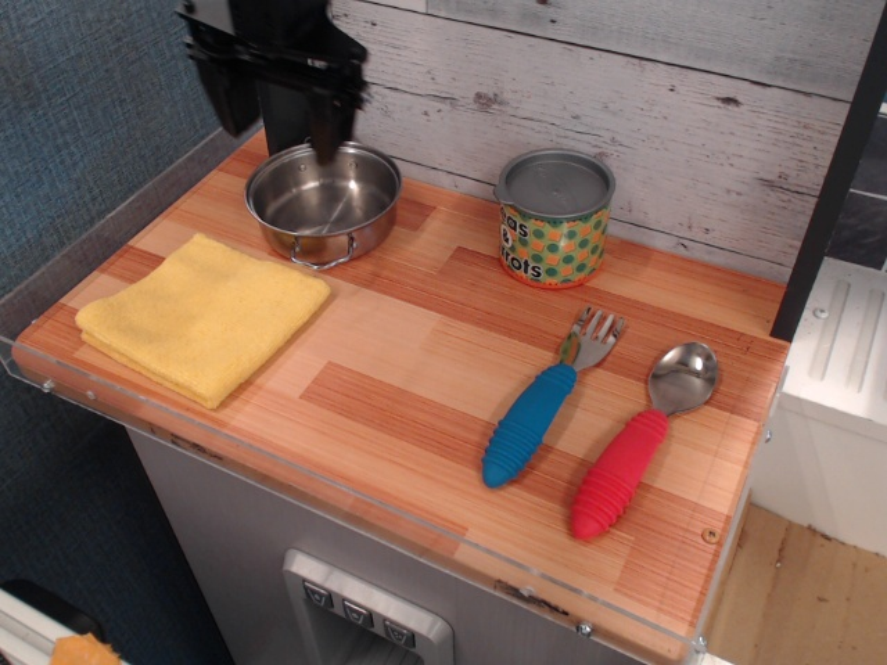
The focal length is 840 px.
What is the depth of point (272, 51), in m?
0.400
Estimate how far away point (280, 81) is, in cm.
42.2
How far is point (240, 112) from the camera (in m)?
0.453
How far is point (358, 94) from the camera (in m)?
0.407
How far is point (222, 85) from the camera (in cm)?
43.0
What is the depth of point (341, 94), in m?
0.411
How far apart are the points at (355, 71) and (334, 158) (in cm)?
5.3
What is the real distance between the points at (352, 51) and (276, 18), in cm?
3.7
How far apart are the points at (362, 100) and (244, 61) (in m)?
0.065
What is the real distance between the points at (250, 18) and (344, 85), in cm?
5.2
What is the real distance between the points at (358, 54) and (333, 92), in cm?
2.1
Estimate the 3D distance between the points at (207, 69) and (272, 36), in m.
0.050
